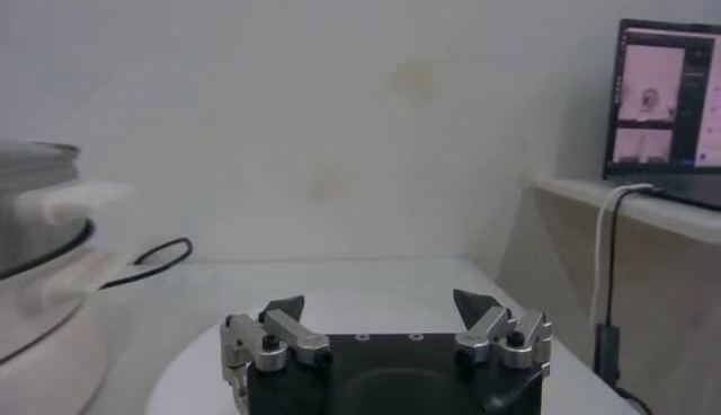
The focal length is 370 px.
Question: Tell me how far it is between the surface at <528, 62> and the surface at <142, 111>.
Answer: 64.6 cm.

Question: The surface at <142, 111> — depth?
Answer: 57.4 cm.

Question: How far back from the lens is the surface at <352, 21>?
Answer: 58.4 cm.

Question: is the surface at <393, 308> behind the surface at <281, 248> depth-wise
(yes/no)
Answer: No.

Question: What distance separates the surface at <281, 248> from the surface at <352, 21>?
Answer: 39.5 cm.

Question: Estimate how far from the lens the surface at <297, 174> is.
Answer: 63.5 cm.

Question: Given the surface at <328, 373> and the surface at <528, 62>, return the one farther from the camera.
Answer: The surface at <528, 62>.

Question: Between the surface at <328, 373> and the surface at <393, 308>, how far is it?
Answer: 36.1 cm.

